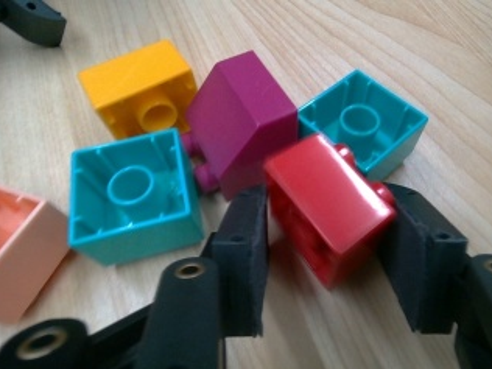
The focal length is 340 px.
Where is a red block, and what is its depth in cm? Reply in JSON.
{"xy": [330, 207], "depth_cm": 7.5}
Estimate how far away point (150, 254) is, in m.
0.105
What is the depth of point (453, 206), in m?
0.118
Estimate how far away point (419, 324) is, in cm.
7.2
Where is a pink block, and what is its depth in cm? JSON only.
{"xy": [7, 232], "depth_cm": 9.5}
